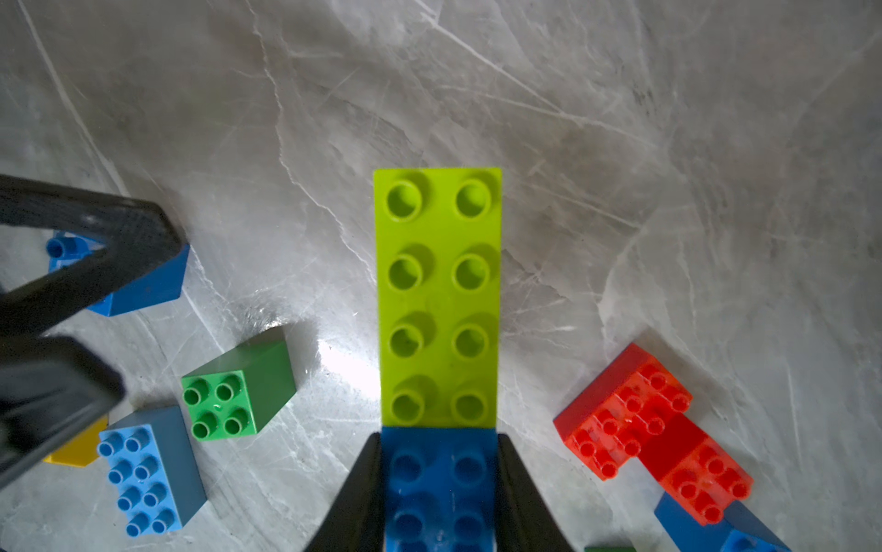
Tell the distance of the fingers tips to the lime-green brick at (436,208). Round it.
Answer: 7 cm.
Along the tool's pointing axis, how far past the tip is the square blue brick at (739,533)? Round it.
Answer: 2 cm.
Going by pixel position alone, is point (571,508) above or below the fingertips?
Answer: Below.
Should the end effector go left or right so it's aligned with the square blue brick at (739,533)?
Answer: Right.
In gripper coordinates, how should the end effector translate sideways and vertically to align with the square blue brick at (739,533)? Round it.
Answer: Right 14 cm, down 8 cm.
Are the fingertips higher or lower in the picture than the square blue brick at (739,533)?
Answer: Higher.
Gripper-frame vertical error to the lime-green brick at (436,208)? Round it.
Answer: Up 7 cm.
